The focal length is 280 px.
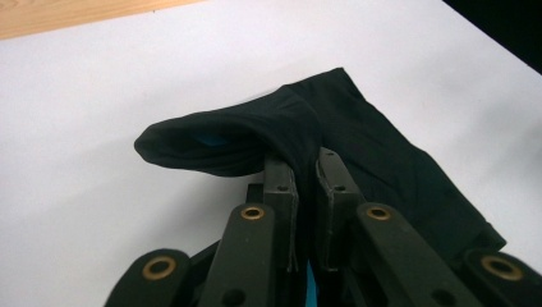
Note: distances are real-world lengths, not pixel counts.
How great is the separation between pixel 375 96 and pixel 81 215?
10.28 inches

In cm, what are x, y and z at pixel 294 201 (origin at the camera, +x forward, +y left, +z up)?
(7.7, -0.6, -1.3)

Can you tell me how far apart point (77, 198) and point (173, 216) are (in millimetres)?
59

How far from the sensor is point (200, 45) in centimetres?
26.2

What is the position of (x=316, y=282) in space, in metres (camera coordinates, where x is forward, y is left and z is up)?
(0.082, -0.013, -0.038)

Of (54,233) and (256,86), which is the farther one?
(256,86)

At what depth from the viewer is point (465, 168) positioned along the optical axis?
250mm

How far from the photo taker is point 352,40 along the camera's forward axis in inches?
12.48

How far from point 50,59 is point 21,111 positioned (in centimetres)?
5.4

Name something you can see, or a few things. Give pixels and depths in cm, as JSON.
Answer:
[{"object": "black cloth", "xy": [294, 131], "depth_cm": 10.9}]

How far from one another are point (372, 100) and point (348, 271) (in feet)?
0.76

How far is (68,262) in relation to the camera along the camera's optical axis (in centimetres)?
15.3

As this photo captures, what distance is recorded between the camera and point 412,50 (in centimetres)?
33.0

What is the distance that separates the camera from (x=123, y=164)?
188mm

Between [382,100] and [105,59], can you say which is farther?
[382,100]

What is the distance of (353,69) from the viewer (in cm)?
29.0

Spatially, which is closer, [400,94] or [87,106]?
[87,106]

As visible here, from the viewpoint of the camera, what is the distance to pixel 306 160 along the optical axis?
9.9cm
